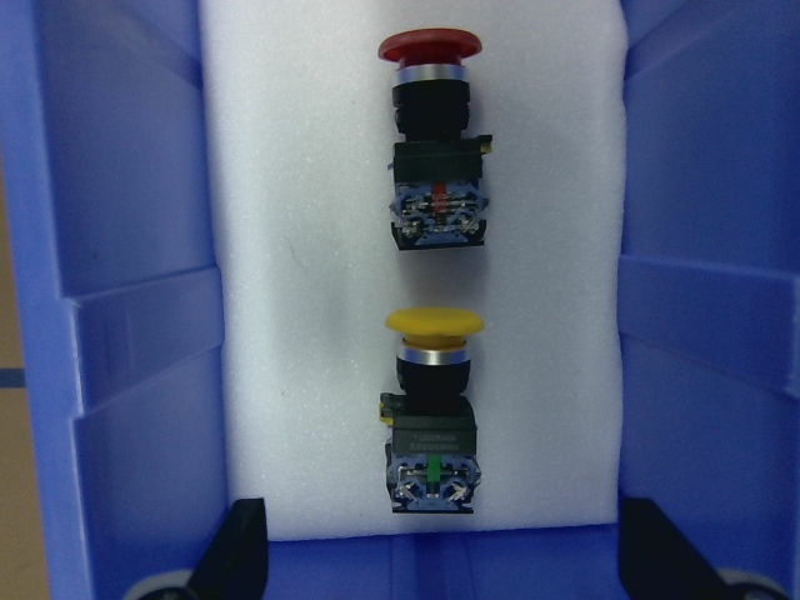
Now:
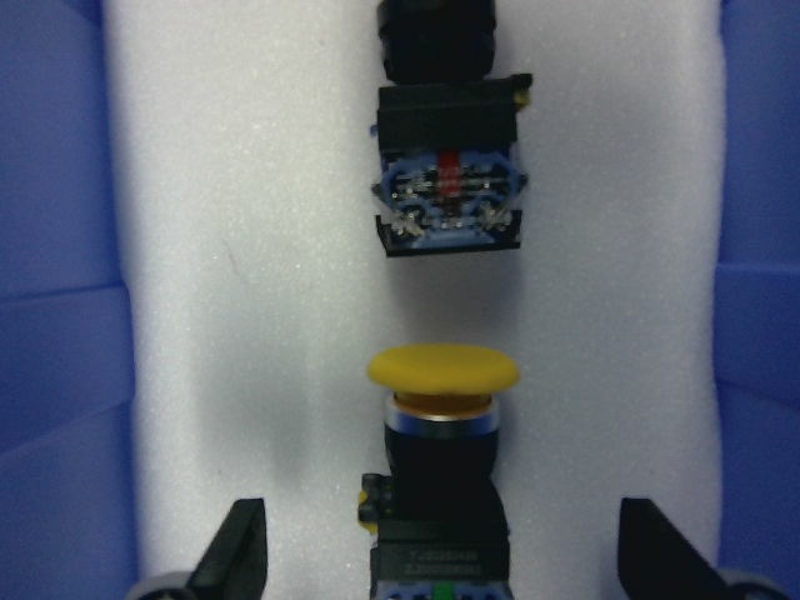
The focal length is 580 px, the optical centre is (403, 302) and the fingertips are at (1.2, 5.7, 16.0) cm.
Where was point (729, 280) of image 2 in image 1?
[627, 266]
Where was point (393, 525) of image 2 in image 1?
[402, 419]
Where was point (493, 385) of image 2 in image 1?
[466, 332]
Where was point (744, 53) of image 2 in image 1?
[638, 112]
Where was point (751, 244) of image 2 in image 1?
[642, 242]
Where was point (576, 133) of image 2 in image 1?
[525, 166]
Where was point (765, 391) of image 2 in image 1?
[651, 342]
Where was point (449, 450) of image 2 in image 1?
[437, 372]
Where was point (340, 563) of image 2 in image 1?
[364, 455]
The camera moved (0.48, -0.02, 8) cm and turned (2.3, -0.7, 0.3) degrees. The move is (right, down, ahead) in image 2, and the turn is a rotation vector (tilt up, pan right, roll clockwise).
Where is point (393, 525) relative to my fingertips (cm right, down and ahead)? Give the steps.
Same point in image 1: (402, 419)
Lens distortion: small
Corrected for the turn = (402, 419) rotated by (-2.3, 0.7, -0.3) degrees = (410, 443)
Parallax in y = 443 - 525 = -82 px
Pixels from centre = 443 - 302 = 141 px
Depth = (focal length * move down - pixels from centre * move ahead) / parallax = (580 * (-0.02) - 141 * 8) / (-82) = (-11.6 - 1128) / (-82) = -1139.6 / (-82) = 13.9 cm
Right of the camera = (x - centre x) * depth / focal length = (393 - 403) * 13.9 / 580 = -0.2 cm
Down from the camera = (y - centre y) * depth / focal length = (525 - 302) * 13.9 / 580 = 5.3 cm
From the fingertips = (right, down, depth) - fingertips = (-0.2, 5.3, 13.9) - (1.2, 5.7, 16.0) = (-1.4, -0.4, -2.1) cm
Would closing now pinch that exact spot? yes
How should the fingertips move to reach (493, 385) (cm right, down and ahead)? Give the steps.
Same point in image 1: (466, 332)
Lens distortion: small
Corrected for the turn = (466, 332) rotated by (-2.3, 0.7, -0.3) degrees = (474, 355)
Parallax in y = 355 - 385 = -30 px
Pixels from centre = 355 - 302 = 53 px
Depth = (focal length * move down - pixels from centre * move ahead) / parallax = (580 * (-0.02) - 53 * 8) / (-30) = (-11.6 - 424) / (-30) = -435.6 / (-30) = 14.5 cm
Right of the camera = (x - centre x) * depth / focal length = (493 - 403) * 14.5 / 580 = 2.2 cm
Down from the camera = (y - centre y) * depth / focal length = (385 - 302) * 14.5 / 580 = 2.1 cm
From the fingertips = (right, down, depth) - fingertips = (2.2, 2.1, 14.5) - (1.2, 5.7, 16.0) = (1.0, -3.6, -1.5) cm
Would closing now pinch that exact spot? no
